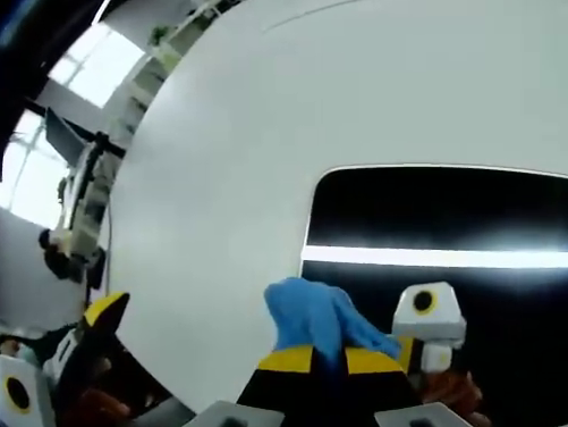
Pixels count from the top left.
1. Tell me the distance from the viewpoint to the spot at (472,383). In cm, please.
7.1 cm
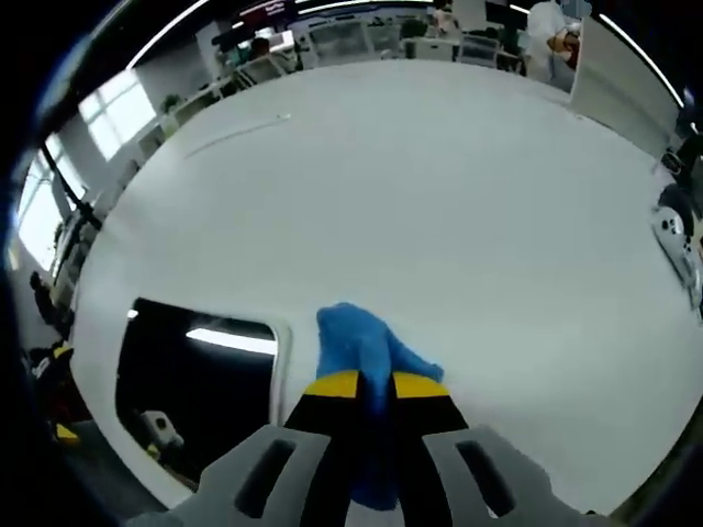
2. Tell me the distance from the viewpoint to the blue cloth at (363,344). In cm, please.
11.1 cm
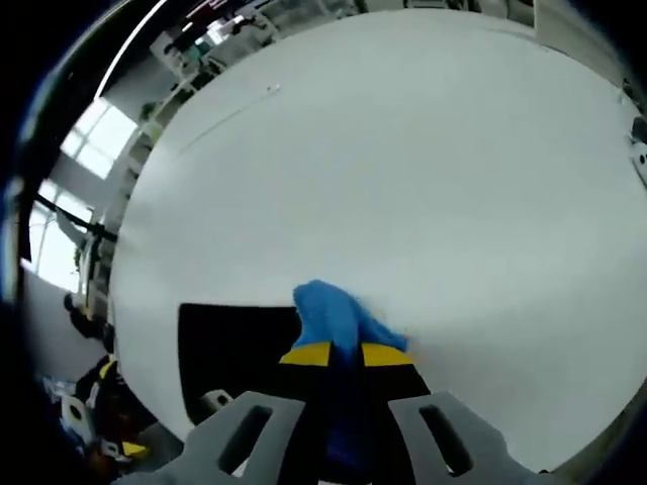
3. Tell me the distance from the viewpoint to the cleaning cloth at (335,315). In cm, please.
10.9 cm
